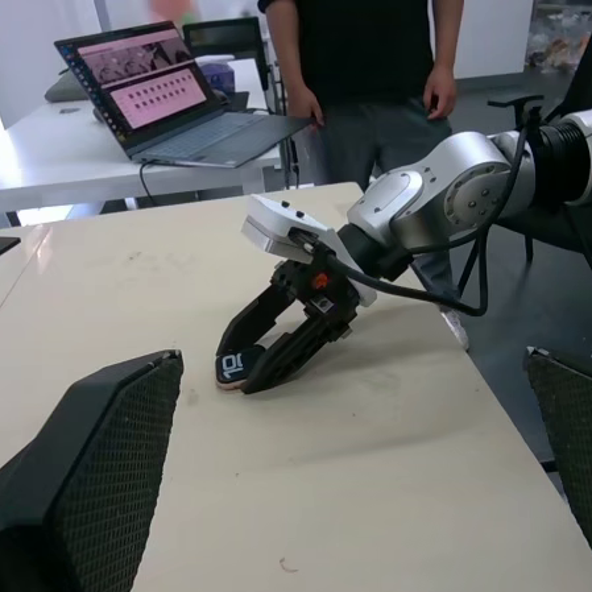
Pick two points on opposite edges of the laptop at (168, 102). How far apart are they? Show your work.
Real size ≈ 35.2 cm
Opposite edges: (77, 38), (248, 160)
Apparent size = √((248 − 77)² + (160 − 38)²) = 210 px
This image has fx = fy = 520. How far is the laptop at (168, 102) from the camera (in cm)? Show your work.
Depth = focal length × real size ÷ apparent size = 520 × 35.2 ÷ 210 = 87.2 cm
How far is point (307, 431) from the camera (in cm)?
34.2
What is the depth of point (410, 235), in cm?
38.1
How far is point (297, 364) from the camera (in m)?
0.381
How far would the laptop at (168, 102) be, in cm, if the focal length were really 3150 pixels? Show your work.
Depth = focal length × real size ÷ apparent size = 3150 × 35.2 ÷ 210 = 528.0 cm
